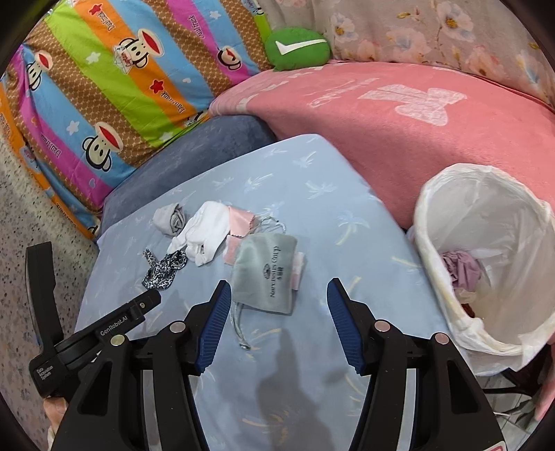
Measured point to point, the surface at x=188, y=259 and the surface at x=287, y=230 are 15.3 centimeters apart.
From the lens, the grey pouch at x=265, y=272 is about 20.7 centimeters away.
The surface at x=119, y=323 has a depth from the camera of 12.1 centimeters.
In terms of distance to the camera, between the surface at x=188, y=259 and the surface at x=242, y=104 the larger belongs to the surface at x=242, y=104.
